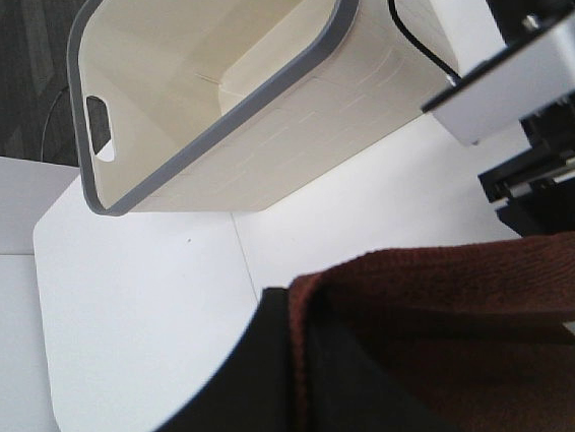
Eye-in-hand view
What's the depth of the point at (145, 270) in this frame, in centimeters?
80.0 centimeters

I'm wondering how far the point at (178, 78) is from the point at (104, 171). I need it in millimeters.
190 millimeters

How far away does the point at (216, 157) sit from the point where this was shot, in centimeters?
43.5 centimeters

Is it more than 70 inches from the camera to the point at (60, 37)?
yes

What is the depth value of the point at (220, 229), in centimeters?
68.6 centimeters

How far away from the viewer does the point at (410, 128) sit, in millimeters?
502 millimeters

